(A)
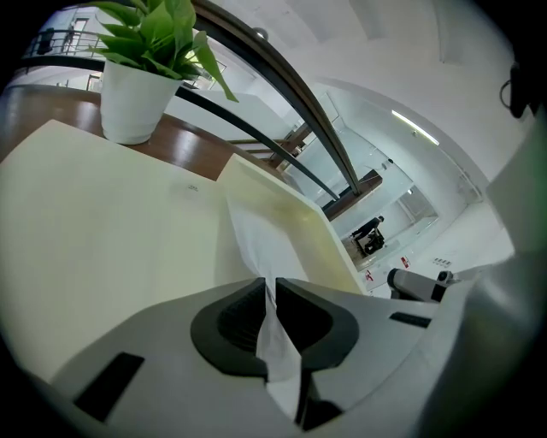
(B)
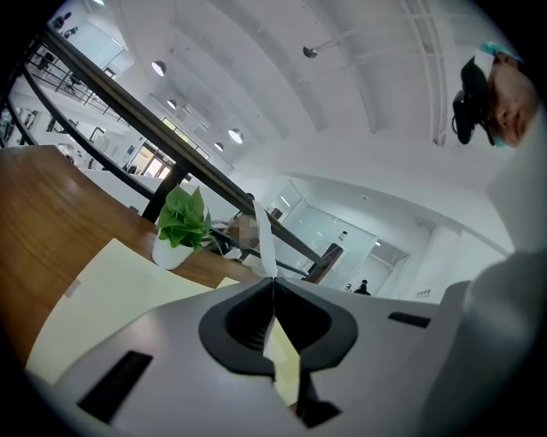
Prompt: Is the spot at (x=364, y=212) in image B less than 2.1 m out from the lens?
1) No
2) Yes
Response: 1

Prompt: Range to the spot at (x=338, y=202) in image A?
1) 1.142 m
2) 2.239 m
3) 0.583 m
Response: 1

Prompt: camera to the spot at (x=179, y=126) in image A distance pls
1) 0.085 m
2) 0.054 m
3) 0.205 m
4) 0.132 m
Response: 3

